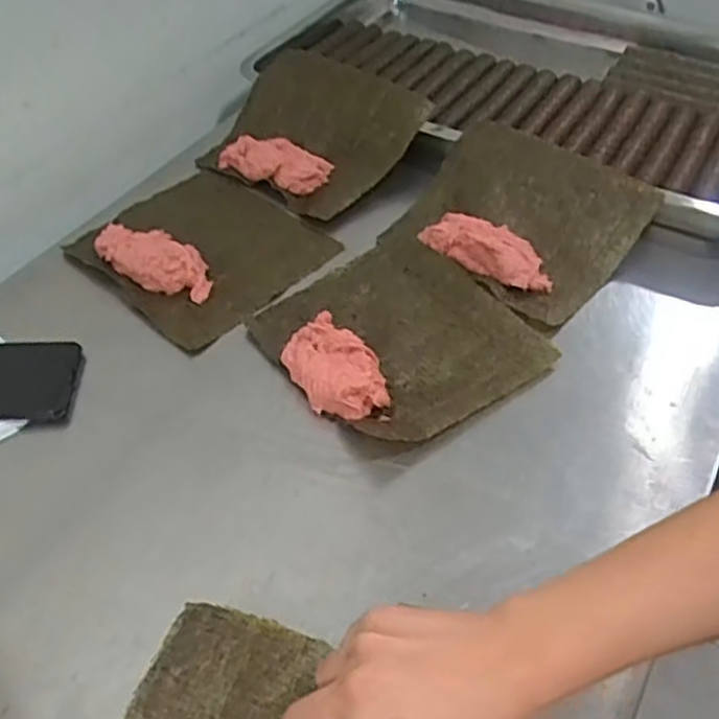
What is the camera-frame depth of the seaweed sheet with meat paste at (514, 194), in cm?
70.6
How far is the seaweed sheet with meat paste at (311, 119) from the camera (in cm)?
80.5
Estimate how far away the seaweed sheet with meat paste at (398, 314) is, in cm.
61.8
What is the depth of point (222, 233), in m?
0.690
